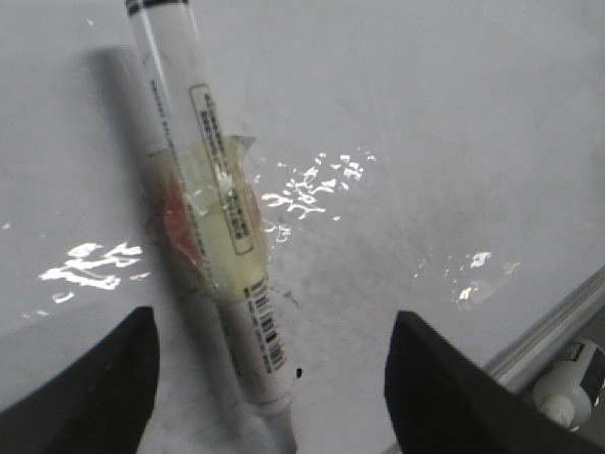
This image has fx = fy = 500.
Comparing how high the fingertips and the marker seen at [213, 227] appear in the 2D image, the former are lower.
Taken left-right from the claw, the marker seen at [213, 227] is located 1.5 cm left.
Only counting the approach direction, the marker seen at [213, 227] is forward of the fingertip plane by 2.0 cm.
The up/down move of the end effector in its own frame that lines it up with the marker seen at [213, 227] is 2.1 cm up.
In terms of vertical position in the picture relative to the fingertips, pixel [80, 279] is further up.
